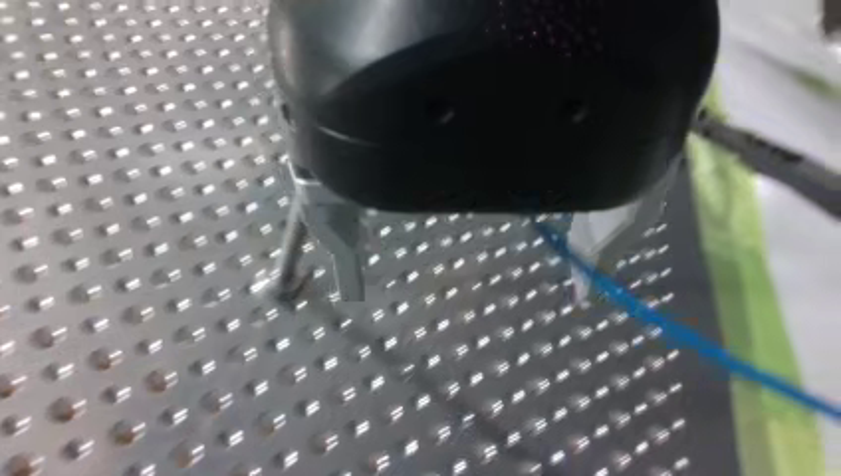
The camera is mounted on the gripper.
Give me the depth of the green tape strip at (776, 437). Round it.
Roughly 0.30 m from the viewpoint.
